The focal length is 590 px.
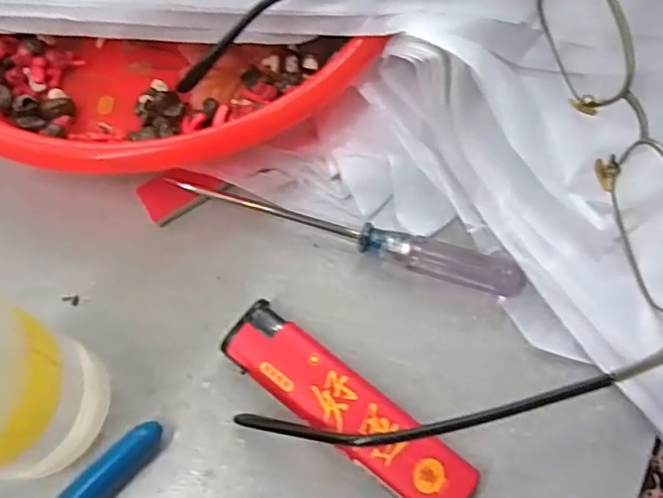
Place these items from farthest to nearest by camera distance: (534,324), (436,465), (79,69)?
1. (79,69)
2. (534,324)
3. (436,465)

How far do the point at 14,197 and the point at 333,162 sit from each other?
4.26 inches

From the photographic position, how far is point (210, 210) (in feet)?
0.66

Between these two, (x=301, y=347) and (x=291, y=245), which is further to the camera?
(x=291, y=245)

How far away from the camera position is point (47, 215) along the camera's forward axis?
8.05 inches

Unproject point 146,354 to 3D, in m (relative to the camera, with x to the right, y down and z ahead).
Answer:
(-0.055, 0.031, 0.186)

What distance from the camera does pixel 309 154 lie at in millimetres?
200

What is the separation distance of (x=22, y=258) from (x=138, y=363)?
0.06 m

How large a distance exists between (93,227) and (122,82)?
55mm

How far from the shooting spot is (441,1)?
186mm

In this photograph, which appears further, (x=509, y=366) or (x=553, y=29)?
(x=553, y=29)

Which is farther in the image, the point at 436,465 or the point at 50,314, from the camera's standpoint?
the point at 50,314

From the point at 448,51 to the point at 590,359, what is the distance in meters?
0.10

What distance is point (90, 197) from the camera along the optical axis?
0.669 feet

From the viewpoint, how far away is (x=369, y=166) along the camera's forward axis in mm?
197

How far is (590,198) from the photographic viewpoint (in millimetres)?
189

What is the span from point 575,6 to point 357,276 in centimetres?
12.1

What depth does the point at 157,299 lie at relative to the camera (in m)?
0.19

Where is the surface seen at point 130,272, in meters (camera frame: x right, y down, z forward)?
(-0.064, 0.007, 0.197)

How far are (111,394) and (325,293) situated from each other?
67 millimetres

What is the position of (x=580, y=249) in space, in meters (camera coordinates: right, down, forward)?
(0.079, 0.000, 0.182)

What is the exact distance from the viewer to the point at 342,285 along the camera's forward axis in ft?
0.62

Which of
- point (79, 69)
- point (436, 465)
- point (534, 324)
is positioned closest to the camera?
point (436, 465)
